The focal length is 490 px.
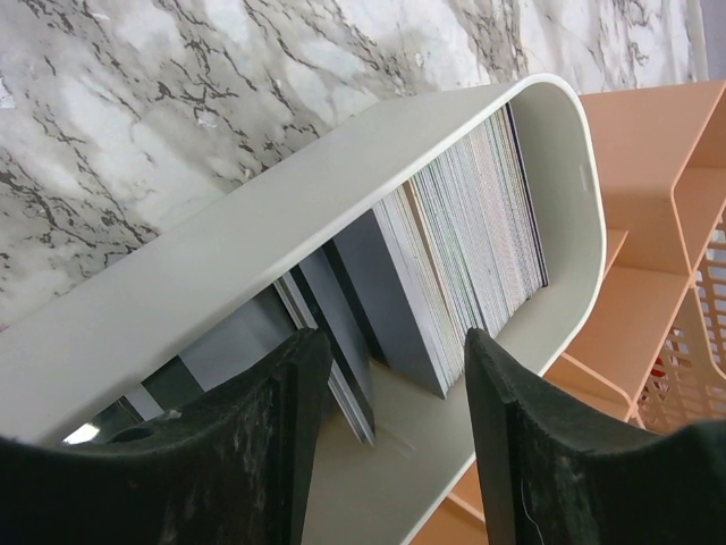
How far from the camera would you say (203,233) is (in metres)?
0.151

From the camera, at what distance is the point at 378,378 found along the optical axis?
0.200 m

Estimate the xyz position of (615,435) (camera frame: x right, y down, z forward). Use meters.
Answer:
(0.036, 0.023, 0.066)

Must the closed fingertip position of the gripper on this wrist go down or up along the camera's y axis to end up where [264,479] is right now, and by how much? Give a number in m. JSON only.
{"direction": "down", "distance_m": 0.018}

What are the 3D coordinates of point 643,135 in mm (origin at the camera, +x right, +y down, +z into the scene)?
(144, -70, 239)

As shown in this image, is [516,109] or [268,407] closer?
[268,407]

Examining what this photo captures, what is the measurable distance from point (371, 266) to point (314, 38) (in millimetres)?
93

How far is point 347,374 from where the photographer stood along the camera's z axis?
18.4 cm

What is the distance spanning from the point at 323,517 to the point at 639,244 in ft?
0.659

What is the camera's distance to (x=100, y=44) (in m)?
0.150

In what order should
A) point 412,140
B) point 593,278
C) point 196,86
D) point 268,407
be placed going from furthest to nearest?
1. point 593,278
2. point 196,86
3. point 412,140
4. point 268,407

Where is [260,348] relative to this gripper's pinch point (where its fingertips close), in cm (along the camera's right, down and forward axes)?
(-4.6, 0.8, 3.6)

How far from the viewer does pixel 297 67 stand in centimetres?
18.7

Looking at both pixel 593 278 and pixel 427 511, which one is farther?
pixel 593 278

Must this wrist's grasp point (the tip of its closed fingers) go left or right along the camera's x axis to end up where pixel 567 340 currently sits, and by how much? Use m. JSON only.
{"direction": "right", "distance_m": 0.068}

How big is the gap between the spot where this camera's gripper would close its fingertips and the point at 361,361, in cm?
4.7

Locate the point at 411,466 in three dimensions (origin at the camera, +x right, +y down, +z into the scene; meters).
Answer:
(0.016, 0.065, 0.164)

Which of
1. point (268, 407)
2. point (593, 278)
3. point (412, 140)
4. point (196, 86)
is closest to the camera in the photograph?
point (268, 407)

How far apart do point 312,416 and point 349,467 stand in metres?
0.051

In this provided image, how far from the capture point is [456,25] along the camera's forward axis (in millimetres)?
232

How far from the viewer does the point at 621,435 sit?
0.066 meters

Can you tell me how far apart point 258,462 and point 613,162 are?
22.9cm

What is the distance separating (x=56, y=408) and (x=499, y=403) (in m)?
0.081

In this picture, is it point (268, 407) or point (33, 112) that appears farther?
point (33, 112)

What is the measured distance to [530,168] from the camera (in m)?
0.184

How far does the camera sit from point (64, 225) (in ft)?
0.499

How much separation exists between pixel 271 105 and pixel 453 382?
12.2cm
